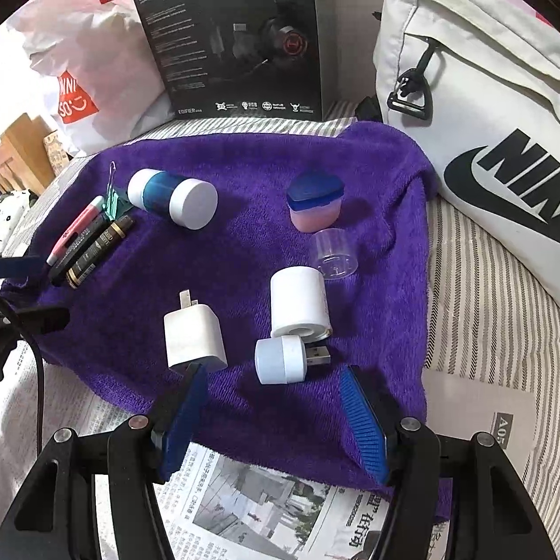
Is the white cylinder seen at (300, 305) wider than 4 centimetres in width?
nope
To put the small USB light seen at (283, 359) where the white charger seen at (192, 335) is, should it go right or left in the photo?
left
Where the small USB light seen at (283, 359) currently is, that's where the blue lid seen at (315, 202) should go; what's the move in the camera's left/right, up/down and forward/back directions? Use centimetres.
2.0 centimetres left, 8.5 centimetres down and 3.0 centimetres back
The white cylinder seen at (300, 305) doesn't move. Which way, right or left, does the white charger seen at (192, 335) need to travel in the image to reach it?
right
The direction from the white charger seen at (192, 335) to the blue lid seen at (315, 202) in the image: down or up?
up
